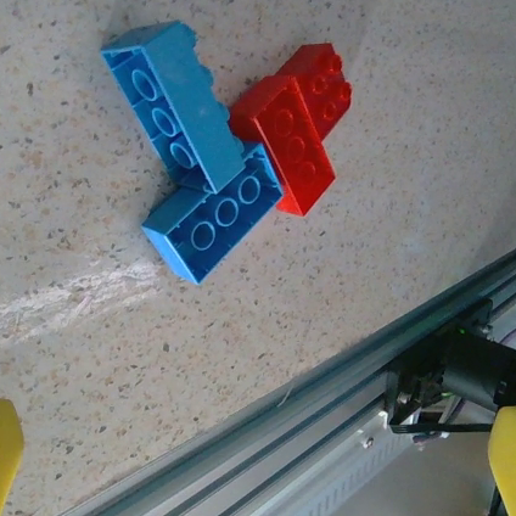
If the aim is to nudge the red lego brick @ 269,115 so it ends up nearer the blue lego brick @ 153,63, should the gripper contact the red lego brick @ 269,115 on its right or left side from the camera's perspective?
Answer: right
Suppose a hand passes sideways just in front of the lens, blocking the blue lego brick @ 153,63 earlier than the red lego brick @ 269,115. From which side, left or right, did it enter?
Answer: left
